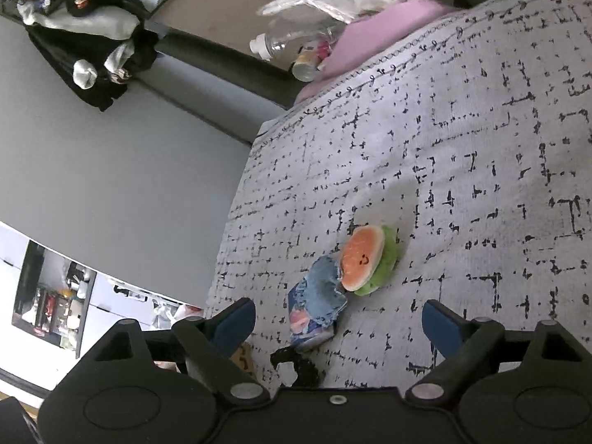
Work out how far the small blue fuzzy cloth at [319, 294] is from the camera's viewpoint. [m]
approximately 0.263 metres
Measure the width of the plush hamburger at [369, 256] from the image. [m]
approximately 0.047 metres
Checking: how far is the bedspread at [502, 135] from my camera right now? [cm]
approximately 20.8 centimetres
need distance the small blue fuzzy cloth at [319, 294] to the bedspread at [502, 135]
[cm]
approximately 20.1 centimetres
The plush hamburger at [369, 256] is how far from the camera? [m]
approximately 0.241 metres
